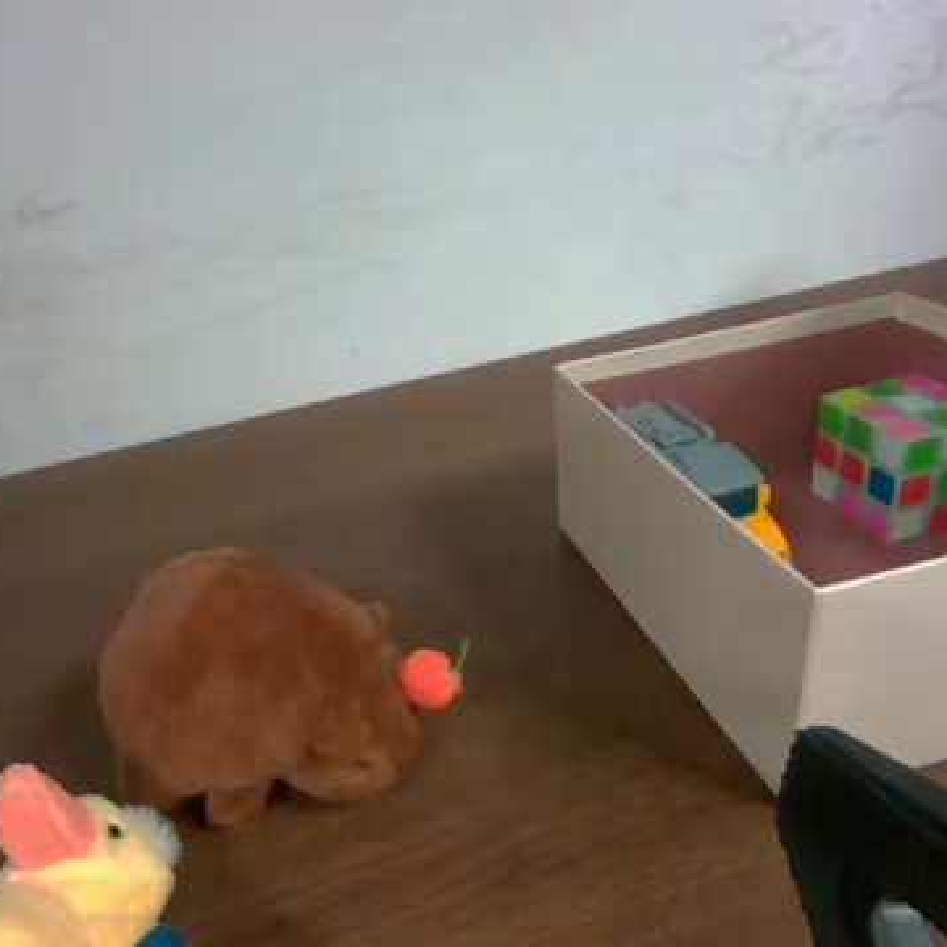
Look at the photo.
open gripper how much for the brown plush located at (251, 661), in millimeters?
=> ~106 millimeters
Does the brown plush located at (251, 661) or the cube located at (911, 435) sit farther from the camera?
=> The cube
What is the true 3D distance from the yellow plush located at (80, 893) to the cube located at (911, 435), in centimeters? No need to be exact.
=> ~37 centimeters
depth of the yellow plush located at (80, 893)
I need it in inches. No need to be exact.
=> ~9 inches
